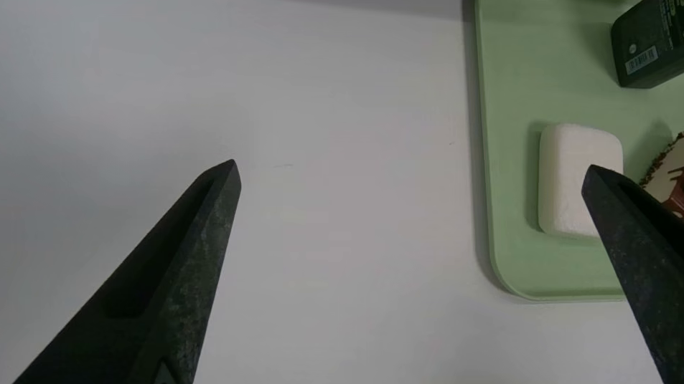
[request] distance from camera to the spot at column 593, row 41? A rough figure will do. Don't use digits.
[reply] thirty-nine centimetres
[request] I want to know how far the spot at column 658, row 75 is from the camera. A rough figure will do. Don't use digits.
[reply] thirty-six centimetres
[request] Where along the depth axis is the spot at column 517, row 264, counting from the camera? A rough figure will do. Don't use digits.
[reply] thirty-three centimetres
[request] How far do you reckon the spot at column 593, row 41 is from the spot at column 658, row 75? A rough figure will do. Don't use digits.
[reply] six centimetres
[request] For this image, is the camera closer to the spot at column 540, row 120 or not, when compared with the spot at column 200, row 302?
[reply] nope
